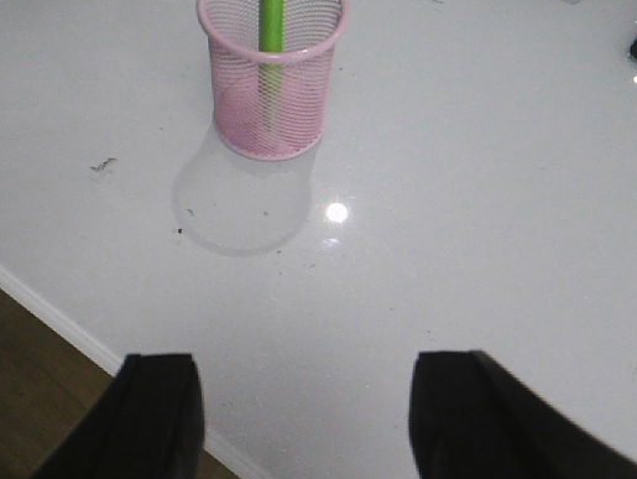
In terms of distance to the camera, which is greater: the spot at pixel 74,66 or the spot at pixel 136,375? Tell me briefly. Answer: The spot at pixel 74,66 is the farther one.
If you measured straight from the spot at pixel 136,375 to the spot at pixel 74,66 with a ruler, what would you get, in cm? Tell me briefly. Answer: Somewhere around 41.2 cm.
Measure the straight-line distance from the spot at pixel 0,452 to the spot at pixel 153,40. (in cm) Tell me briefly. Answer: roughly 85.1 cm
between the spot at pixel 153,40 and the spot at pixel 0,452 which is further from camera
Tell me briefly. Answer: The spot at pixel 0,452 sits farther back.
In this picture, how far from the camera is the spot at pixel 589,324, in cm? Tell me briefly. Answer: Close to 38.3 cm.
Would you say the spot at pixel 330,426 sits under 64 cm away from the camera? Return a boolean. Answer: true
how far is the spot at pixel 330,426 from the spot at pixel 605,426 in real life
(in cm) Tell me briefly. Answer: It's about 15.4 cm.
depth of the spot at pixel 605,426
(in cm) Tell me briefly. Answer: I'd estimate 35.2 cm.
